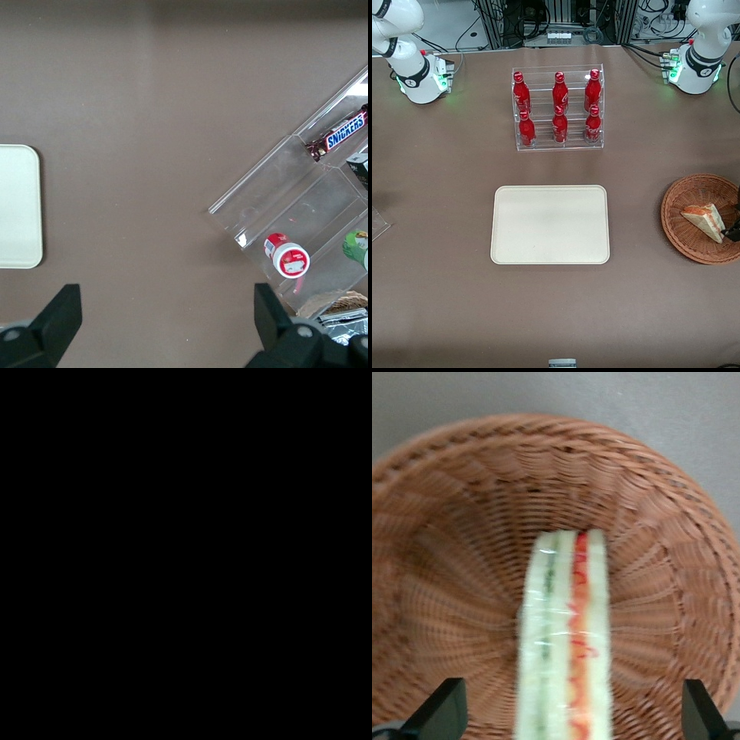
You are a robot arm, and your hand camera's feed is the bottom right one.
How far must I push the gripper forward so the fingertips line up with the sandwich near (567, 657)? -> 4cm
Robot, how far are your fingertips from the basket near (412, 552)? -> 17cm
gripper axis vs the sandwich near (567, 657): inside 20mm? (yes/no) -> Yes
